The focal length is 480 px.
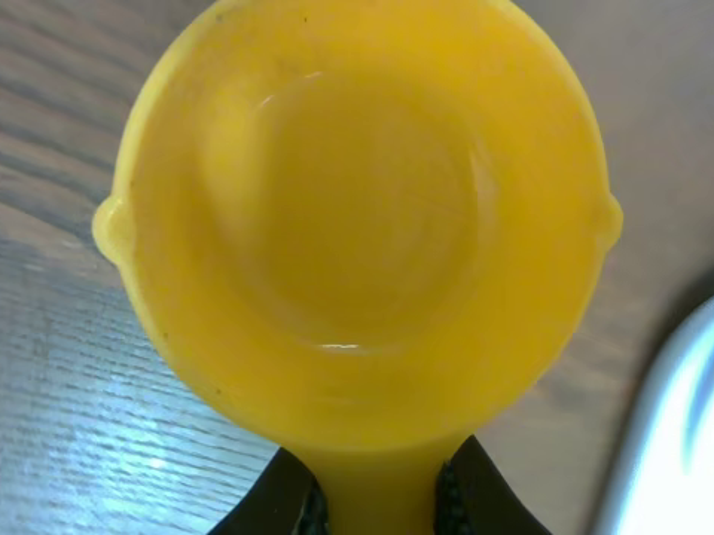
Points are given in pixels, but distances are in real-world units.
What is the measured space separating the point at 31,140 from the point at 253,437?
0.121 metres

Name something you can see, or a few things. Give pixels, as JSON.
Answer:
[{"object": "yellow scoop", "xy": [359, 223]}]

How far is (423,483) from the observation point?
75 millimetres

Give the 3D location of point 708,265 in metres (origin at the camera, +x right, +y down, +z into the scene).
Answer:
(0.160, -0.001, 0.209)

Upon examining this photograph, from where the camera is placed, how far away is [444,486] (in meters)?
0.073

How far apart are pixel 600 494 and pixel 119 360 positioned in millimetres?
201

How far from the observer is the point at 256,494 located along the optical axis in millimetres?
63

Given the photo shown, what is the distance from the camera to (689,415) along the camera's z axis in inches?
7.01

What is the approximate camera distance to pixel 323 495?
0.249 ft

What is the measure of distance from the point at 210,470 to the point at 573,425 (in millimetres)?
146

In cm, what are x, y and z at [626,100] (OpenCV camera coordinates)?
(11.4, -7.1, 19.6)

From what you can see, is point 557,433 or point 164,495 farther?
point 557,433

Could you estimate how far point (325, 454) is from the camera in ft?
0.241

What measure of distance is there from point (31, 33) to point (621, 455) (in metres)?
0.268

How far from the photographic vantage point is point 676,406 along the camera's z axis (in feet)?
0.598

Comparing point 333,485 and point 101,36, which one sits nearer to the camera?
point 333,485

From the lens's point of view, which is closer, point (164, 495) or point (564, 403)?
point (164, 495)

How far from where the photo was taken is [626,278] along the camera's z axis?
0.201 meters
